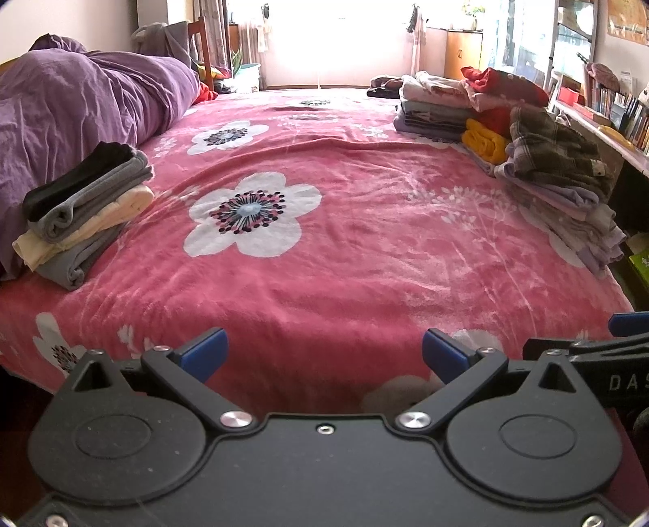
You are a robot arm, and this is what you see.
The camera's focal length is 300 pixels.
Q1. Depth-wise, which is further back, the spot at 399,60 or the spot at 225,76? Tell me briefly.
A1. Farther: the spot at 399,60

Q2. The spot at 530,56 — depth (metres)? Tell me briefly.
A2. About 1.301 metres from the camera.

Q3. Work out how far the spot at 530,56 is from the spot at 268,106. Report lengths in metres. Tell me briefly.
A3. Around 1.814 metres.

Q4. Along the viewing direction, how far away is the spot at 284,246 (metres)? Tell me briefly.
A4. Around 0.418 metres.

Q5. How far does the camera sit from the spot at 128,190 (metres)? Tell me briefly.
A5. About 0.440 metres from the camera.

